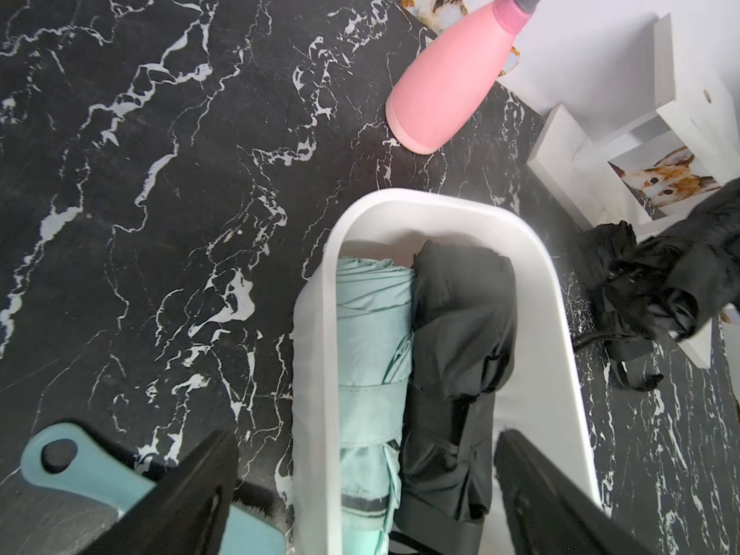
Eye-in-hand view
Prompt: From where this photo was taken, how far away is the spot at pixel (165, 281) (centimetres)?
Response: 22.5 centimetres.

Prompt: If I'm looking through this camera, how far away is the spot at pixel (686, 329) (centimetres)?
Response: 23.8 centimetres.

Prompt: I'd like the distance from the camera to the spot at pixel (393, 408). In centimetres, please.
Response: 17.5 centimetres.

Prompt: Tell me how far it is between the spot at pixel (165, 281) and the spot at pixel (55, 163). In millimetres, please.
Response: 102 millimetres.

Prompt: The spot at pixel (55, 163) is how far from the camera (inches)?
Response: 8.3 inches.

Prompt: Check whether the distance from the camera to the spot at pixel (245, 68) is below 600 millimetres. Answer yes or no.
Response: Yes.

